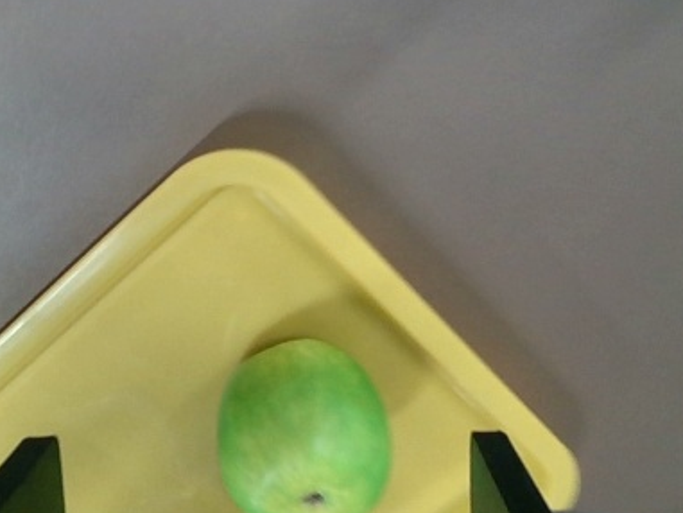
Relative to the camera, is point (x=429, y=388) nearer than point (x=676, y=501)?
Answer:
yep
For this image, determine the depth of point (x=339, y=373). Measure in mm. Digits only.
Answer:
309
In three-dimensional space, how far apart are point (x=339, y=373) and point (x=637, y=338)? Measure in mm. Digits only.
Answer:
166
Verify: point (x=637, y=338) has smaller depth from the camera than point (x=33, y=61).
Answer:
nope
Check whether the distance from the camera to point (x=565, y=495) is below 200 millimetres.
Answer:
nope
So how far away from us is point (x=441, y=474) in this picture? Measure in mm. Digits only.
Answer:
391
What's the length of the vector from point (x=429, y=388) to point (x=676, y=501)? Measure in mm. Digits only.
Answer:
176
